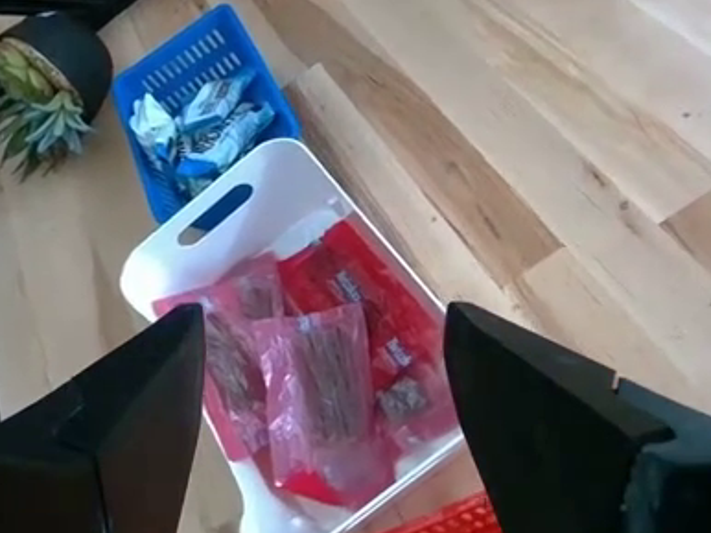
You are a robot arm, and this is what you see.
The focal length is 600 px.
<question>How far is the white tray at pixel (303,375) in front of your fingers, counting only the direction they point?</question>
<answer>183 millimeters</answer>
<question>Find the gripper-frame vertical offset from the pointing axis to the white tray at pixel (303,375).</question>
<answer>down: 137 millimeters</answer>
